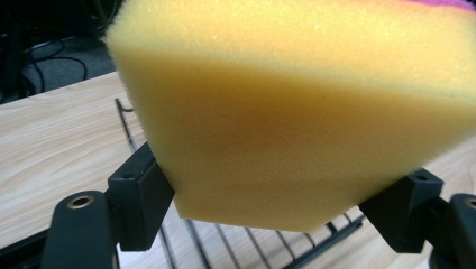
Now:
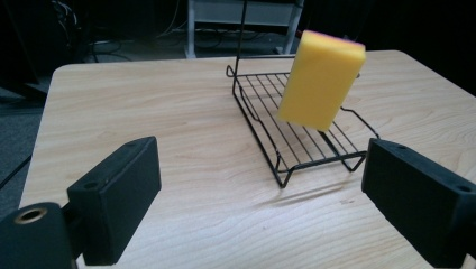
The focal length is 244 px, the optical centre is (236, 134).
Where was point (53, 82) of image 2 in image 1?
out of view
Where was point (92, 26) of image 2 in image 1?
[22, 28]
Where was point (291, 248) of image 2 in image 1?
out of view
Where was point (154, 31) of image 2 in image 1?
[93, 22]
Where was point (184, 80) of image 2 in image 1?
[73, 122]
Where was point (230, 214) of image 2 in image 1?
out of view
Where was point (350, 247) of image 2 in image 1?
out of view
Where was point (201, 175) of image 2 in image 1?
out of view
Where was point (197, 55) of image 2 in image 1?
hidden
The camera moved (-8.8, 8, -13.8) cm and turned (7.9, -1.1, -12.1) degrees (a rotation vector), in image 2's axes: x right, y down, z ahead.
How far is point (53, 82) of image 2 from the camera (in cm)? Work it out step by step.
Match in image 1: out of view, so can't triangulate
Estimated depth ≈ 36.7 cm
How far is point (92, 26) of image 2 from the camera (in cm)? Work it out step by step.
Match in image 1: (22, 28)
Lens distortion: small
With the camera's turn undone = (22, 28) rotated by (-7.9, 1.1, 12.1) degrees = (64, 29)
Parallax in x = 64 - 92 = -28 px
Pixels from centre = 64 - 236 = -172 px
Depth = (focal length * move right - pixels from centre * move ahead) / parallax = (244 * (-8.8) - (-172) * (-13.8)) / (-28) = (-2147.2 - 2373.6) / (-28) = -4520.8 / (-28) = 161.5 cm
